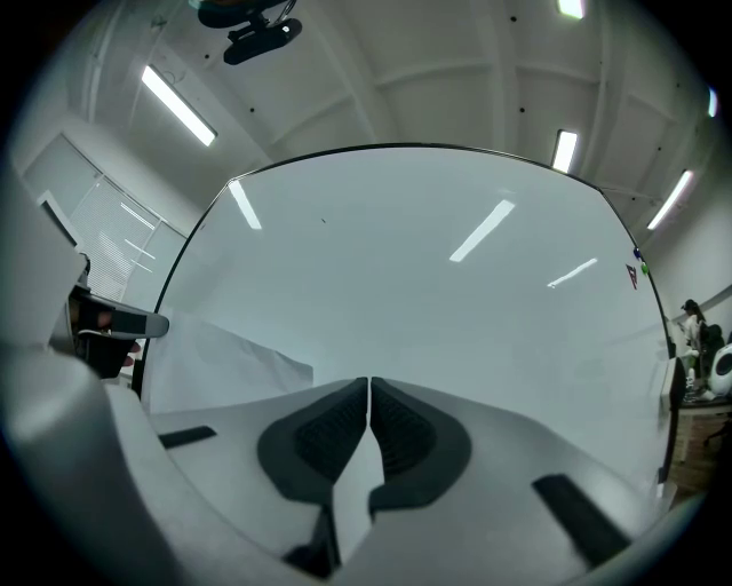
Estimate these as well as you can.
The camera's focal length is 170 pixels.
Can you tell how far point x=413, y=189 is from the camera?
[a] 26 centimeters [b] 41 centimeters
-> a
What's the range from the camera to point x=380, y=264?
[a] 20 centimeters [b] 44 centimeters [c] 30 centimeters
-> a
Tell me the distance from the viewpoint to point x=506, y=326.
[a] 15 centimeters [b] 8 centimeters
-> a
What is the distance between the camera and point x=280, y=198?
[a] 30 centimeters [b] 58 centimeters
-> a
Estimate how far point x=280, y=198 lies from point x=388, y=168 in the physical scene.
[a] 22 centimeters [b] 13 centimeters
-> a
